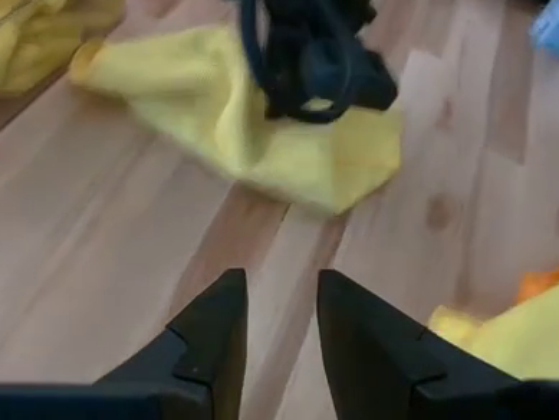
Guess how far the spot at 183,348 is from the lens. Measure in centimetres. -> 7
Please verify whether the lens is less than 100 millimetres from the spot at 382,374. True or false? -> True.
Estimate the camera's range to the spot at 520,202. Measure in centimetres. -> 41
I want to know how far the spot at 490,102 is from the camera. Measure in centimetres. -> 48
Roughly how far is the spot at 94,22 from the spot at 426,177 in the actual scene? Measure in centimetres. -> 31
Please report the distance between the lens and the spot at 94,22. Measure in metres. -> 0.39
